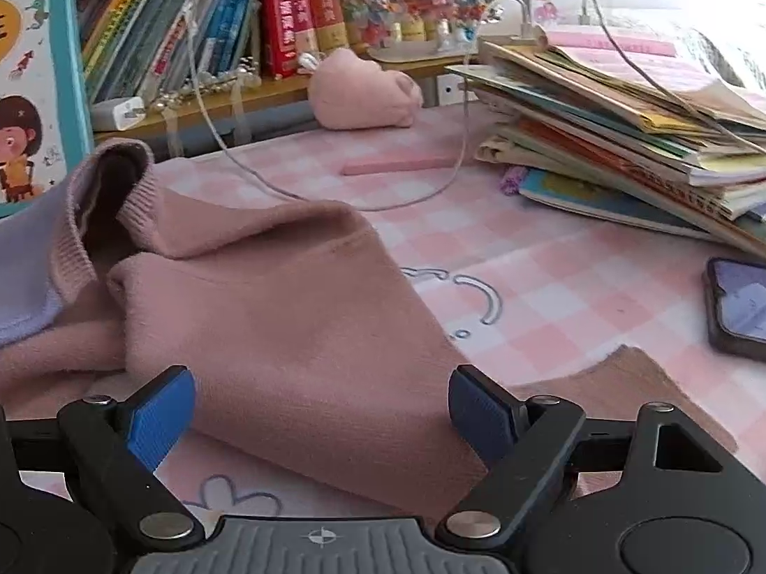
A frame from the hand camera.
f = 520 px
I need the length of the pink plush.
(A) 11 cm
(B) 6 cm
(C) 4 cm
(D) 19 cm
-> A
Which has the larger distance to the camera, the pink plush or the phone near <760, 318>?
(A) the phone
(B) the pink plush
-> B
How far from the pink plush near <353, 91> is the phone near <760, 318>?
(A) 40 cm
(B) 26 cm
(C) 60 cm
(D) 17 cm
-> A
